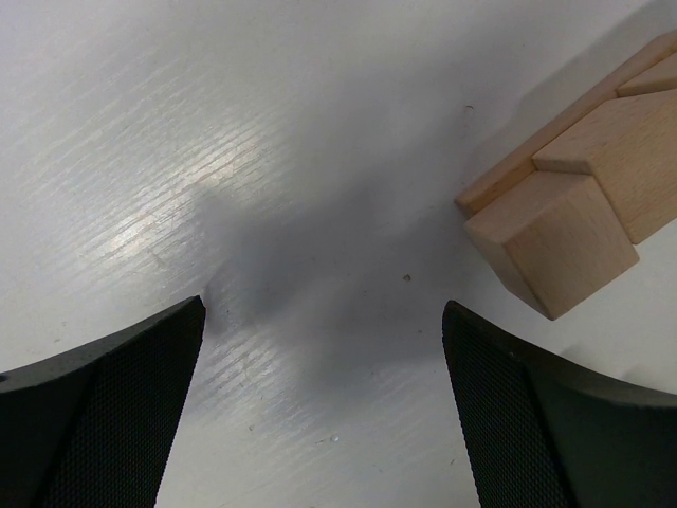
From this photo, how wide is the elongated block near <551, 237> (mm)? 36
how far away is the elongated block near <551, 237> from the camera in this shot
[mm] 110
